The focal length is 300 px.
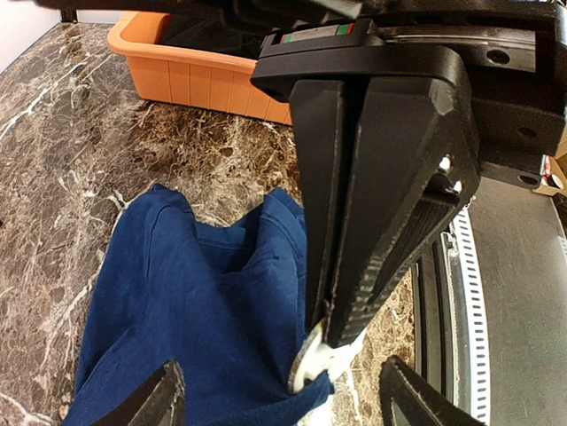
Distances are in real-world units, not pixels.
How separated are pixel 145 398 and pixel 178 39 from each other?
442mm

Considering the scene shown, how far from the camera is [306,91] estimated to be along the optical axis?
80 mm

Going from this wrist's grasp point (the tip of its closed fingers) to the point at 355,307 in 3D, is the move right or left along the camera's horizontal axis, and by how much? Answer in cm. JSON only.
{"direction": "right", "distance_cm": 2.0}

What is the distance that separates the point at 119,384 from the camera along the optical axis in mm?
188

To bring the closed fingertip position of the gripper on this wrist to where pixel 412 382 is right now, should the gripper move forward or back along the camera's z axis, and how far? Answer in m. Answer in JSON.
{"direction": "back", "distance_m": 0.021}

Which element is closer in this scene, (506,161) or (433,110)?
(433,110)

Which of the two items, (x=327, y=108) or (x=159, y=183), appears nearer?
(x=327, y=108)

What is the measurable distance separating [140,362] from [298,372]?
0.174 metres

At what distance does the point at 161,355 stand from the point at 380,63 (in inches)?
9.26

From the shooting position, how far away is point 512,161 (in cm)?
7.7

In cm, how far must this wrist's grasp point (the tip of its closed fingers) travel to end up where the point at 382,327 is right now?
23.3

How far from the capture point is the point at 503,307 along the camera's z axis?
0.334 metres

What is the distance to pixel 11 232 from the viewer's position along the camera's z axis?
0.794 feet

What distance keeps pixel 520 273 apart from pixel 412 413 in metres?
0.479

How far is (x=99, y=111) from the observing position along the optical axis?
0.351m

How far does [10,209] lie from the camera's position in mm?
253

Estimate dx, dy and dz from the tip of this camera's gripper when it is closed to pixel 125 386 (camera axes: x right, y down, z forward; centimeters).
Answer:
(-11.8, 7.8, 9.5)

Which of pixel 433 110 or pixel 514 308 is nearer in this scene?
pixel 433 110

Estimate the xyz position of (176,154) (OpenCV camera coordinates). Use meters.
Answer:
(-0.117, -0.070, 0.342)

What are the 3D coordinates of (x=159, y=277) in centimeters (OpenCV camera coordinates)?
(-9.7, 5.2, 23.6)

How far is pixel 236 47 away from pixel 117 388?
419 millimetres

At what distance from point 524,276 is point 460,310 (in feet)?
0.616

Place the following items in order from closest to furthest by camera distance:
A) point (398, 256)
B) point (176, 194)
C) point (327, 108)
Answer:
point (327, 108), point (398, 256), point (176, 194)

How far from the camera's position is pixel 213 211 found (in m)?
0.315

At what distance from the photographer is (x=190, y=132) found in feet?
1.194

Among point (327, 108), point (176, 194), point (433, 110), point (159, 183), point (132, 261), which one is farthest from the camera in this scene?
point (159, 183)

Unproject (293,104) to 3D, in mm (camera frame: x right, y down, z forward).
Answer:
(5, -31, 84)
